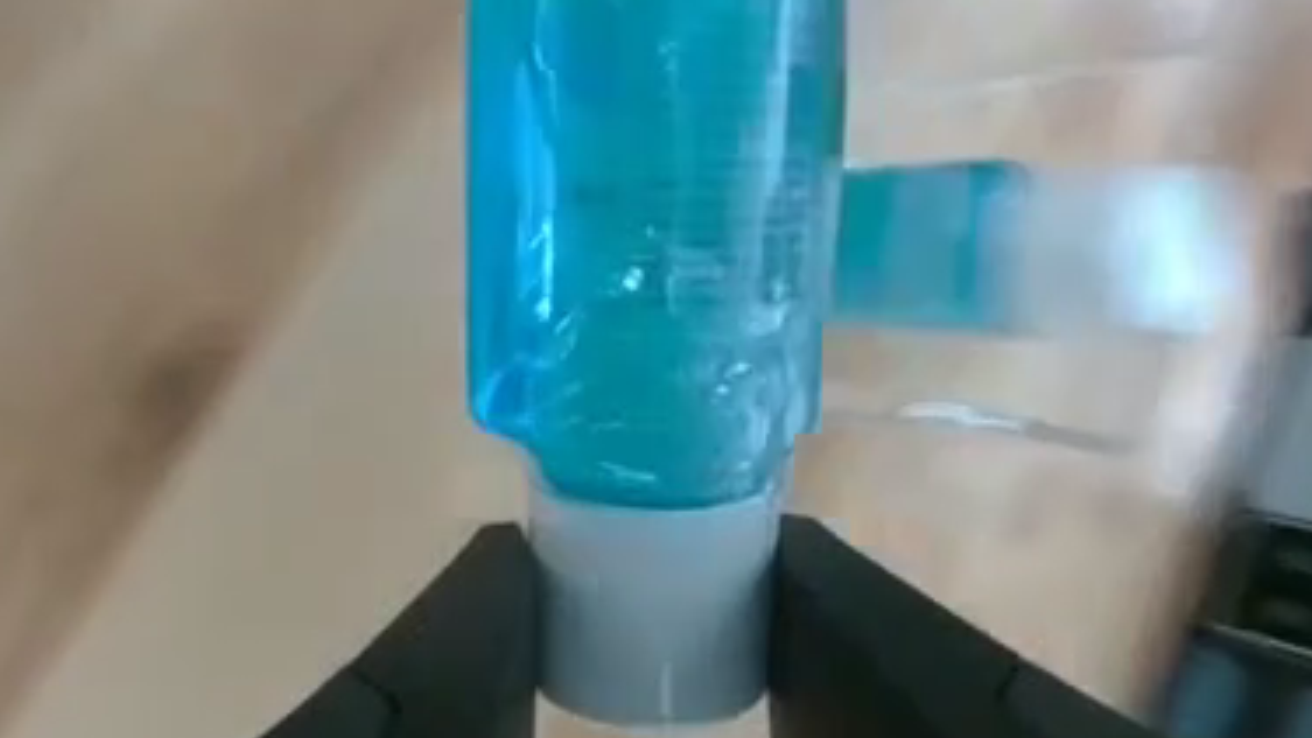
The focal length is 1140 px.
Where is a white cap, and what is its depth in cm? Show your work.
Location: (656, 575)
Edge pixels: (647, 726), (654, 513)
Apparent size = √((654 − 647)² + (726 − 513)²) = 213 px
True size ≈ 1.8 cm
Depth = focal length × true size ÷ apparent size = 1140 × 1.8 ÷ 213 = 9.6 cm
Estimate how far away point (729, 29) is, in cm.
8.7
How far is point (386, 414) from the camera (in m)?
0.194
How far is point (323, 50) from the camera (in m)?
0.181
